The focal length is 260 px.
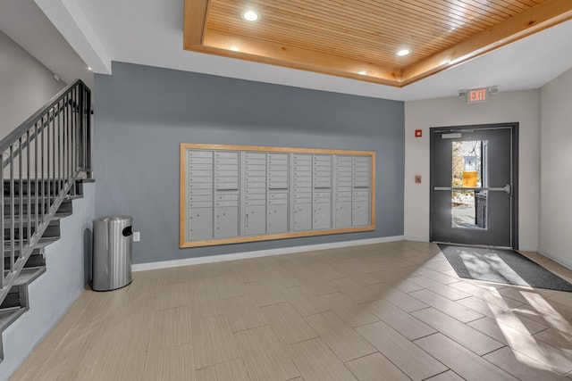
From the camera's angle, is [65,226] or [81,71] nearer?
[65,226]

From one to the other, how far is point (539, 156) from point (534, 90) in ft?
3.27

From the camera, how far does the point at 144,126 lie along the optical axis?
312cm

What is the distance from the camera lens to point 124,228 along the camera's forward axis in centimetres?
268

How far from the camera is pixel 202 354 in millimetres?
1667

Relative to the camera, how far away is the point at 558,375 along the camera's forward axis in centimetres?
150

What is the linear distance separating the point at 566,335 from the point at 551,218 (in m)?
2.54

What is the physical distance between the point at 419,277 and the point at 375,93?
2.80 metres

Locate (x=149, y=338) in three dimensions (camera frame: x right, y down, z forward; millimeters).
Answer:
(-949, 1033, 1829)

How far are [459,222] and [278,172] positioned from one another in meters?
3.21

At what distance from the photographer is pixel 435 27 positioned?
266 cm

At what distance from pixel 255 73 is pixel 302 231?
2.29 meters

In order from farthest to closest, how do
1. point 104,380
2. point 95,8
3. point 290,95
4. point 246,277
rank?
point 290,95 → point 246,277 → point 95,8 → point 104,380

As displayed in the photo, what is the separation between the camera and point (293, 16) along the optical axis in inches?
97.1

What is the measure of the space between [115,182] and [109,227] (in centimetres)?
68

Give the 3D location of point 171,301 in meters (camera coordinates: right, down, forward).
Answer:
(-1.04, 1.01, 2.39)

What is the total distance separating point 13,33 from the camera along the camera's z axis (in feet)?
9.90

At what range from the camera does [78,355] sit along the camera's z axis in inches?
65.0

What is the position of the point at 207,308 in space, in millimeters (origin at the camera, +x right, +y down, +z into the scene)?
(-674, 1018, 2266)

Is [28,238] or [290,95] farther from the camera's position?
[290,95]

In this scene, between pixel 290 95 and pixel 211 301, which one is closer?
pixel 211 301

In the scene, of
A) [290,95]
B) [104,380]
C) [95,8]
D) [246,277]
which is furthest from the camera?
[290,95]

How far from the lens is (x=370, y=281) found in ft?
9.34
